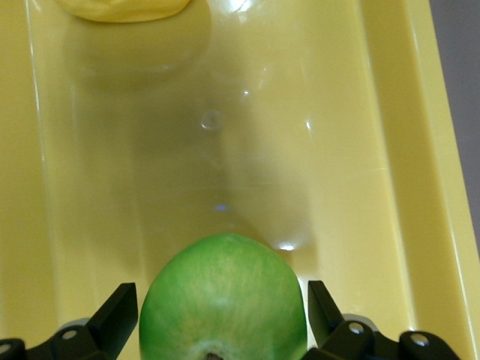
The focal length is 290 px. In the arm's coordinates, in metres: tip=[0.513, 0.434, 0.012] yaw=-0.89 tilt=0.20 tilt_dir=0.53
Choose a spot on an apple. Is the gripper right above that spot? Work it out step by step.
Apple: at (226, 301)
Going straight down, the gripper lands at: (222, 286)
Gap right in the image ≈ 0.003 m
Gap up in the image ≈ 0.010 m (measured parallel to the ground, though from here the point appears below the landing spot)
Image right, in the arm's axes = (cos(yaw), sin(yaw)) = (cos(-0.89), sin(-0.89)) = (0.629, -0.777)
Image up, in the arm's axes = (-sin(yaw), cos(yaw)) = (0.777, 0.629)
Move = gap right · image right + gap up · image up = 0.003 · (0.629, -0.777) + 0.010 · (0.777, 0.629) = (0.010, 0.004) m
Goal = tip + move = (0.513, 0.434) + (0.010, 0.004) = (0.523, 0.438) m
Distance to move = √(0.010² + 0.004²) = 0.011 m
Lined up (within 0.02 m)? 0.011 < 0.02, so yes
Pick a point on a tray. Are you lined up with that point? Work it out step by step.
Tray: at (286, 124)
Going straight down, the gripper lands at: (222, 286)
Gap right in the image ≈ 0.041 m
Gap up in the image ≈ 0.097 m
Image right, in the arm's axes = (cos(yaw), sin(yaw)) = (cos(-0.89), sin(-0.89)) = (0.629, -0.777)
Image up, in the arm's axes = (-sin(yaw), cos(yaw)) = (0.777, 0.629)
Move = gap right · image right + gap up · image up = 0.041 · (0.629, -0.777) + 0.097 · (0.777, 0.629) = (0.101, 0.029) m
Goal = tip + move = (0.513, 0.434) + (0.101, 0.029) = (0.614, 0.463) m
Distance to move = √(0.101² + 0.029²) = 0.105 m
Lined up (within 0.02 m)? 0.105 ≥ 0.02, so no
